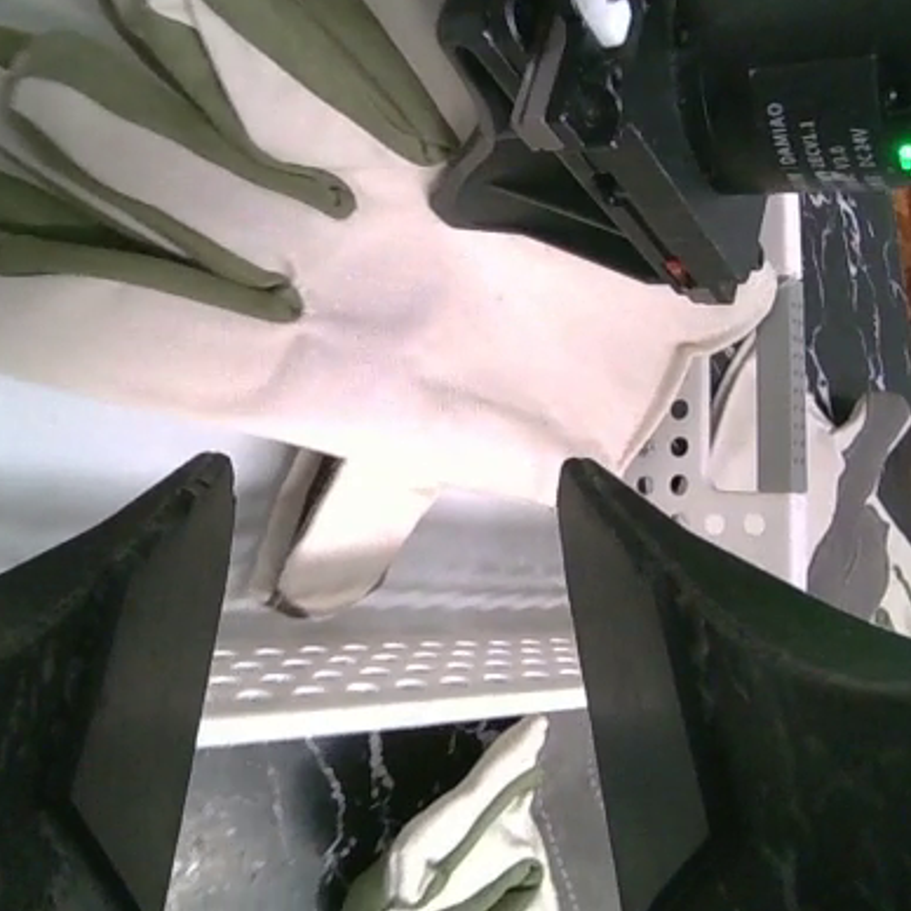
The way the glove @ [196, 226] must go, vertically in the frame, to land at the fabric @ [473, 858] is down.
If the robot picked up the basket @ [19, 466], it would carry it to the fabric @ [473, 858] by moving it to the right in the frame.
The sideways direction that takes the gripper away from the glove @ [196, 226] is right.
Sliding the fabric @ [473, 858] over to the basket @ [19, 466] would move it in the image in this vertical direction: up.
